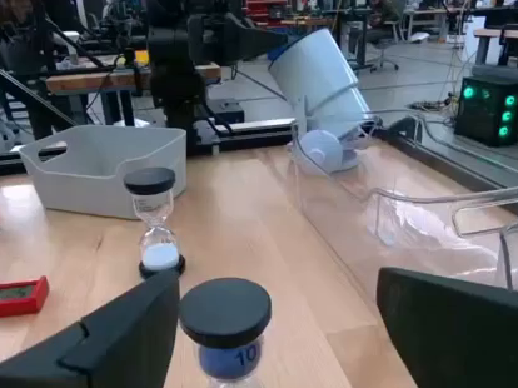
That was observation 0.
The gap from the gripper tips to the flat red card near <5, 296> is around thirty-four centimetres.
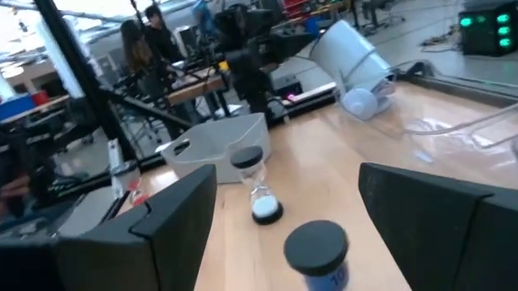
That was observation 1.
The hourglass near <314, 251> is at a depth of twenty centimetres.
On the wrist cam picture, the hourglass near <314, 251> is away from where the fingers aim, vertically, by nine centimetres down.
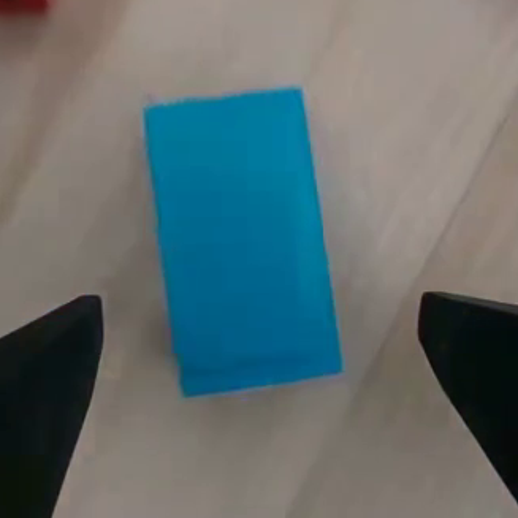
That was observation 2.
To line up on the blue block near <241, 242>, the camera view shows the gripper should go up.
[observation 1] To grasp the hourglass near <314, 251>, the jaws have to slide right.
